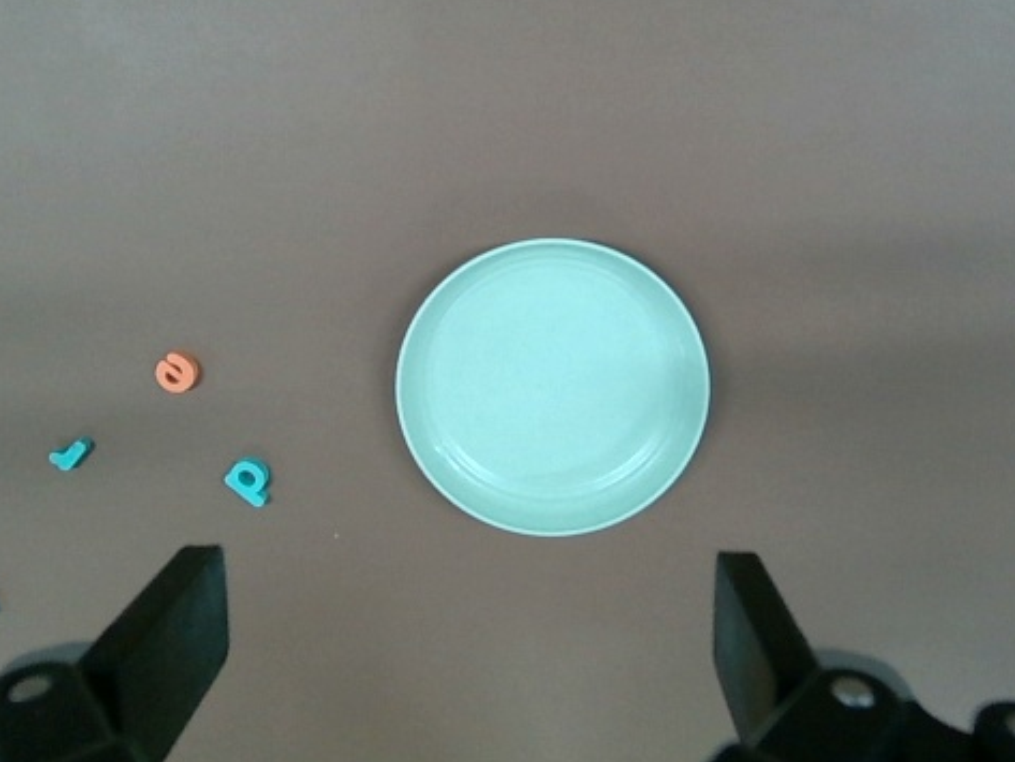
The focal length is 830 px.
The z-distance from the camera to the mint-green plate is 54.5 centimetres.
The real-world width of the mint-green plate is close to 19.9 centimetres.
